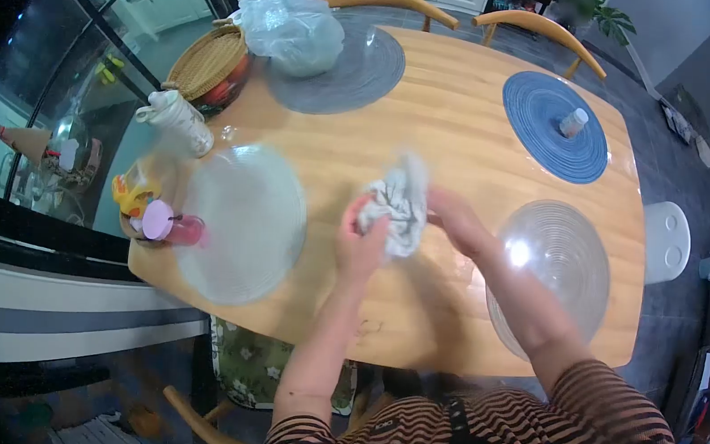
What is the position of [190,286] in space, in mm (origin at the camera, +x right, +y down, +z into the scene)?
(-369, 136, 525)

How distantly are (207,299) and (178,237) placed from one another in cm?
15.5

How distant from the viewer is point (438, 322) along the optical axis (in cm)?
47.1

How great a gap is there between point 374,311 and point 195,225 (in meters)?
0.42

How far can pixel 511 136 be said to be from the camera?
1.758 feet

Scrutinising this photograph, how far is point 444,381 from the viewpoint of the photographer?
1.287ft

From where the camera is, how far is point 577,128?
1.583 feet

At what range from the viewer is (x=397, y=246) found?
0.38 metres

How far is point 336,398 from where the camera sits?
2.384ft

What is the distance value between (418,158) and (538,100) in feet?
1.58

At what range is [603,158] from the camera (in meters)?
0.50

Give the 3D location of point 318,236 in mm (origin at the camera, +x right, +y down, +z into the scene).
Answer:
(-68, 27, 510)

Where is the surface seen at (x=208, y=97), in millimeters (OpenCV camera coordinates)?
(-369, -312, 569)

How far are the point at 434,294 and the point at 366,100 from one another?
1.413 feet

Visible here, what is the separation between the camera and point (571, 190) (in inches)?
19.06

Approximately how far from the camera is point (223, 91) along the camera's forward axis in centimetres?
56.8

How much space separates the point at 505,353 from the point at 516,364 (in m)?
0.03

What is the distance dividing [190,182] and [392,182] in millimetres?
478
